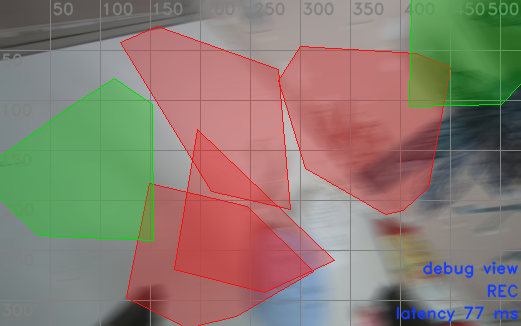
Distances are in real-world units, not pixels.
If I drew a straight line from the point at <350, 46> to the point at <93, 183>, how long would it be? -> 47.9 cm
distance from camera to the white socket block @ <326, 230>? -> 34.3 cm
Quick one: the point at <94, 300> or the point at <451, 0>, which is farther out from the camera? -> The point at <451, 0>
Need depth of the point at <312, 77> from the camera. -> 51.2 cm
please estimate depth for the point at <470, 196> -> 53.5 cm
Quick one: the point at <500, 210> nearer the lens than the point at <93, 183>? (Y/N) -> N
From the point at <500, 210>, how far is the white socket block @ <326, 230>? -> 51.3 cm
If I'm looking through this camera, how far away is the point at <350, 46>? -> 45.9 cm
